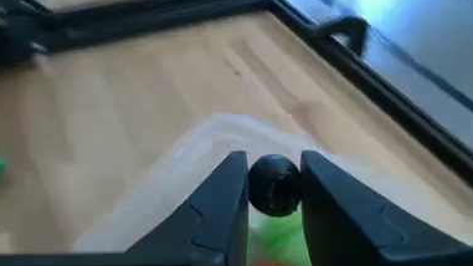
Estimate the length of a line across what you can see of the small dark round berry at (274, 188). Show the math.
Physical size ≈ 1.6 cm
Edges: (274, 154), (274, 216)
Size in pixels = 216 - 154 = 62 px
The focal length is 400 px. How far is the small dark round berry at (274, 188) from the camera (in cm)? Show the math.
Depth = focal length × physical size / size in pixels = 400 × 1.6 / 62 = 10.3 cm
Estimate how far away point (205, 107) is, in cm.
42.4
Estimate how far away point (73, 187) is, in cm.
33.5
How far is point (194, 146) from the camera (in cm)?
38.0
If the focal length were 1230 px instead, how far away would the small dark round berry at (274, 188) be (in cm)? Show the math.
Depth = focal length × physical size / size in pixels = 1230 × 1.6 / 62 = 31.7 cm
